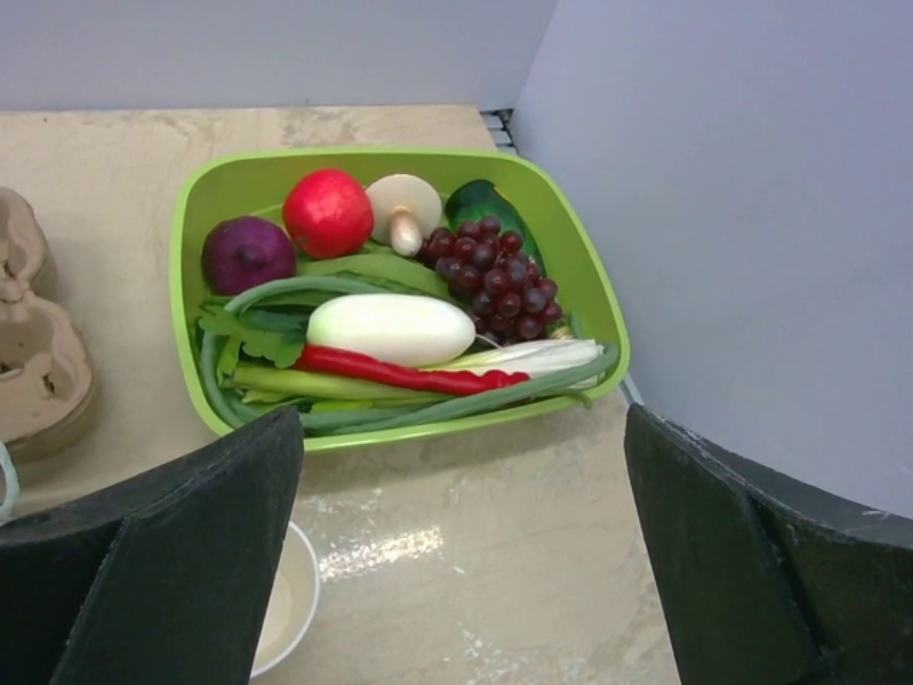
* **forward TCP travel left to the green tray at pixel (238, 184):** 342 mm.
* **lateral correction for the green tray at pixel (238, 184):** Left.
